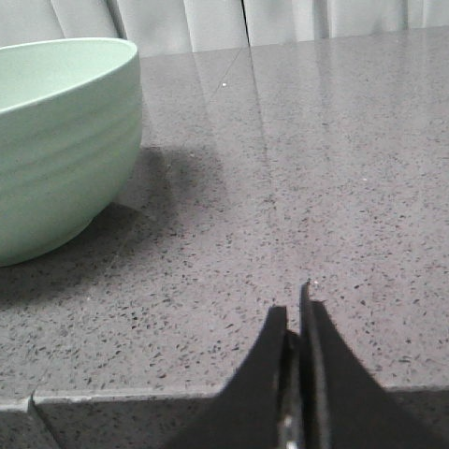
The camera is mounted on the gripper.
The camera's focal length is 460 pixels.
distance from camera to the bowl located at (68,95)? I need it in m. About 0.207 meters.
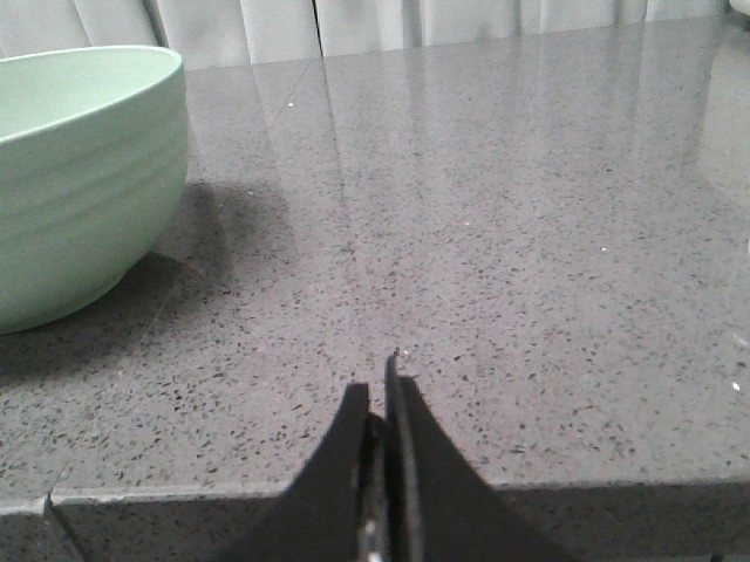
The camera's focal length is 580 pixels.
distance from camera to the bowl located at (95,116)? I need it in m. About 0.206 meters.
